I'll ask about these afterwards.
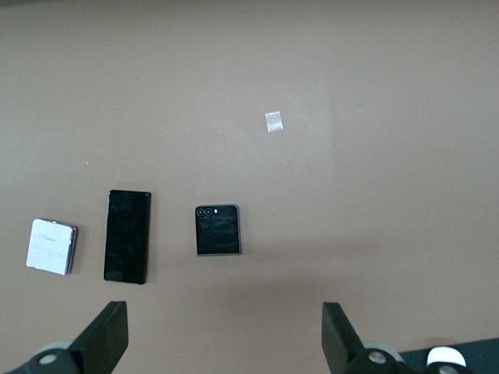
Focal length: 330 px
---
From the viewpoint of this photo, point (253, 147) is 54.2 cm away.
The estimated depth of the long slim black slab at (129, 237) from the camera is 55.5 cm.
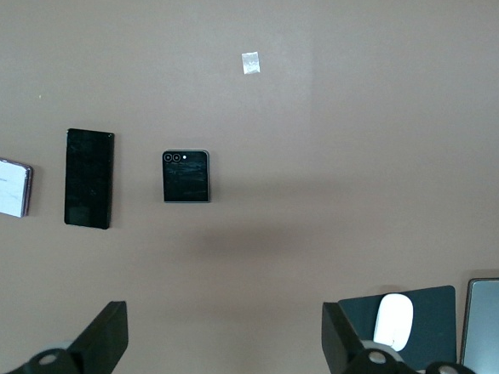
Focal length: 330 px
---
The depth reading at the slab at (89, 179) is 51.9 cm.
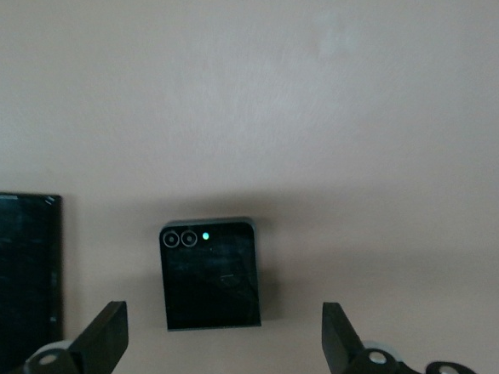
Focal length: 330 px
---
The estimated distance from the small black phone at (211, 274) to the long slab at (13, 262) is 15.3 cm.
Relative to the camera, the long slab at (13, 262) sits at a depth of 24.9 cm.
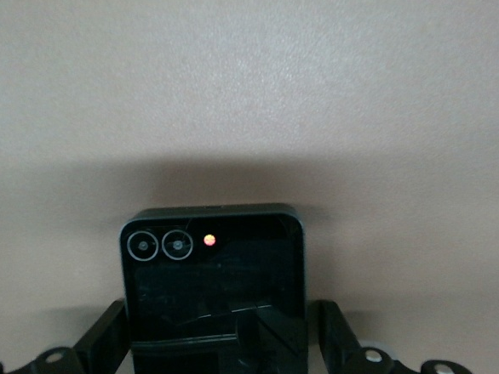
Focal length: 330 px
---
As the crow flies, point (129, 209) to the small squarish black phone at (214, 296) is 5.0 cm.
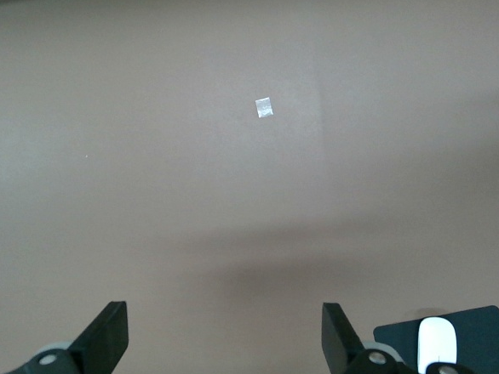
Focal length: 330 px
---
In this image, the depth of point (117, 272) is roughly 59.9 cm.
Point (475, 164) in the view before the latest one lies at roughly 13.3 cm from the camera.
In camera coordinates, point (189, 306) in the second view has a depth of 57.3 cm.
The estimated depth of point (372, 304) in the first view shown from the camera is 53.4 cm.
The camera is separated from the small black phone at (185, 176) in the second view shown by 52.1 cm.
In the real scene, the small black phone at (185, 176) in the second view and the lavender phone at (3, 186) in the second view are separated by 29.0 cm, point to point.
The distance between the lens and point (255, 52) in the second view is 48.8 cm.
